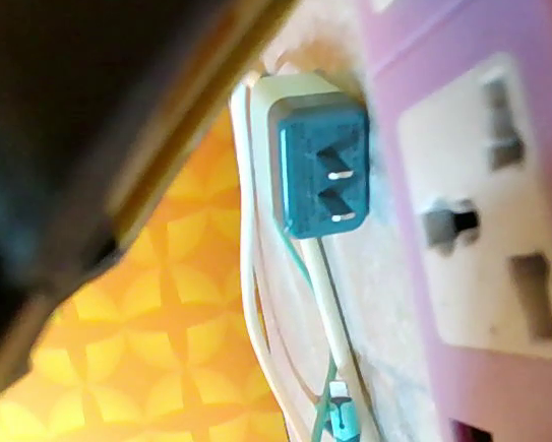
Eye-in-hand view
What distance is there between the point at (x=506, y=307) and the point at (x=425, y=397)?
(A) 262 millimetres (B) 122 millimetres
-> B
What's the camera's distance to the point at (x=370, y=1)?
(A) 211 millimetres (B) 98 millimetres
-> B
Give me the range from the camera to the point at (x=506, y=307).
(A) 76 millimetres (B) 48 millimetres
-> A
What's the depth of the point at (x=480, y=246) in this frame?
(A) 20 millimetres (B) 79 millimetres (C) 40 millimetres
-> B
